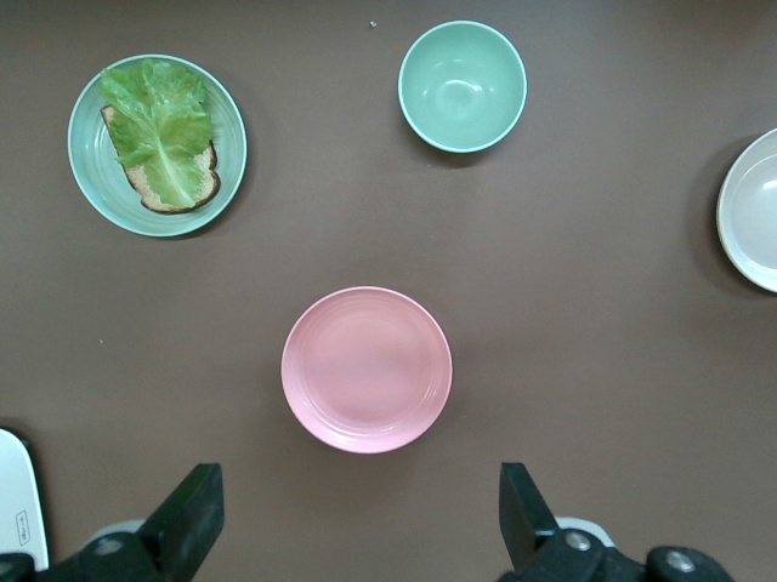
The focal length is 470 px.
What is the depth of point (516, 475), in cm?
13.6
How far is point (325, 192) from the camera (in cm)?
54.9
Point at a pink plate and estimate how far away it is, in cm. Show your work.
Pixel: (366, 369)
Opposite edges: (282, 370), (451, 370)
Size in the image = 451 - 282 = 169 px
True size: about 19.6 cm
Depth = focal length * true size / size in the image = 470 * 19.6 / 169 = 54.5 cm
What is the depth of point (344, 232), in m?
0.553
